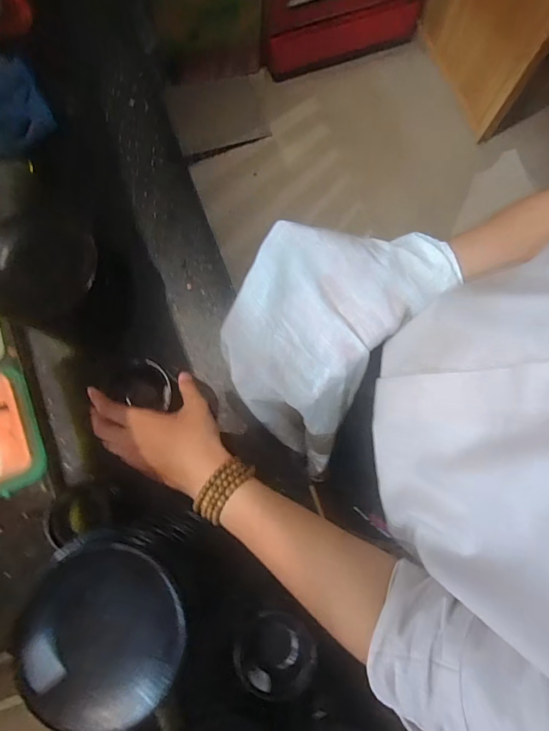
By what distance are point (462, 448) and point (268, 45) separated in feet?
6.258

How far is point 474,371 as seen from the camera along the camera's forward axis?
290 millimetres

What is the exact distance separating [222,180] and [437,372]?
1.514 m

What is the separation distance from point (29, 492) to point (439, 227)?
187.6 centimetres

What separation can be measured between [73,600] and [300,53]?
6.662 ft

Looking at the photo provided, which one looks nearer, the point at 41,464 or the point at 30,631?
the point at 30,631

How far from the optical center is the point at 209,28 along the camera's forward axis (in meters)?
1.504

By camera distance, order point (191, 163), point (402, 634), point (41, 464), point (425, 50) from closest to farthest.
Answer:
point (402, 634), point (41, 464), point (191, 163), point (425, 50)

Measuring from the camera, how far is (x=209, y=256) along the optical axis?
1.955ft

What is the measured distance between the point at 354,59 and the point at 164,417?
6.411 feet

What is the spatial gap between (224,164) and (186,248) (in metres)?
1.158

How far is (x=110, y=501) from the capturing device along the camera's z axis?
1.556 ft

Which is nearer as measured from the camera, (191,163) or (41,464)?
(41,464)

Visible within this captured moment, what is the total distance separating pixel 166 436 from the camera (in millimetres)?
389

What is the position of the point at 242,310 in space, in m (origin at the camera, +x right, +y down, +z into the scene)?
(-0.031, -0.053, 0.375)

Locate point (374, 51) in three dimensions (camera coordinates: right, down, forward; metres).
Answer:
(0.434, -1.360, 1.694)

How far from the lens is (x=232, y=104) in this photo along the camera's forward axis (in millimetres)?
1797

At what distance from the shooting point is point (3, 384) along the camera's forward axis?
533mm

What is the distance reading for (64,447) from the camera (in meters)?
0.543

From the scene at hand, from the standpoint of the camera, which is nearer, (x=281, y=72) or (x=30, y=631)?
(x=30, y=631)

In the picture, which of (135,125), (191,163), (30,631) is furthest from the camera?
(191,163)

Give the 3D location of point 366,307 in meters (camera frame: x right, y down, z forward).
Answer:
(0.089, -0.056, 0.379)

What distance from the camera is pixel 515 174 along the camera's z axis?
5.310ft
